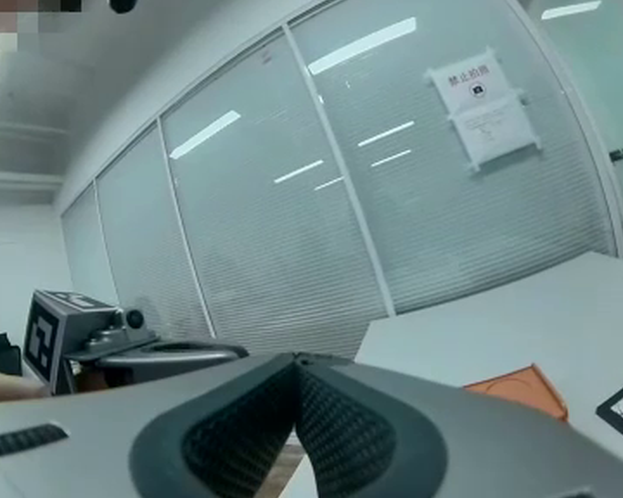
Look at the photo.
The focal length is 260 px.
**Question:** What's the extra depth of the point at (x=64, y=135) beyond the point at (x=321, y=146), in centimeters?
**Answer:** 96.0

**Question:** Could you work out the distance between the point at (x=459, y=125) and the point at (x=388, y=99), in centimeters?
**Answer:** 33.5

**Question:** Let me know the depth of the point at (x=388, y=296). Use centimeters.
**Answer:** 116.9

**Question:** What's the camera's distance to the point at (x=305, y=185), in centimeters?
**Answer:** 124.1

